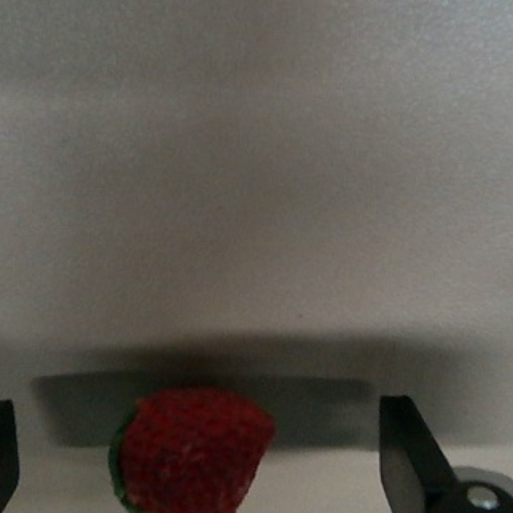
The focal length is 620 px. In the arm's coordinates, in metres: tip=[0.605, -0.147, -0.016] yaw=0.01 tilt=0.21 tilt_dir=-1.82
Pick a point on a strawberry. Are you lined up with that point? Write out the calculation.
Strawberry: pixel (184, 459)
Spot straight below the gripper: (199, 408)
Offset right in the image ≈ 0.001 m
Offset up in the image ≈ 0.015 m (measured in the arm's xy plane; from this camera angle, the point appears below the landing spot)
Image right, in the arm's axes = (cos(yaw), sin(yaw)) = (cos(0.01), sin(0.01)) = (1.000, 0.010)
Image up, in the arm's axes = (-sin(yaw), cos(yaw)) = (-0.010, 1.000)
Move = offset right × image right + offset up × image up = 0.001 × (1.000, 0.010) + 0.015 × (-0.010, 1.000) = (0.001, 0.015) m
Target = tip + move = (0.605, -0.147) + (0.001, 0.015) = (0.606, -0.132) m
Length of the move = √(0.001² + 0.015²) = 0.015 m
Lined up (within 0.02 m)? 0.015 < 0.02, so yes
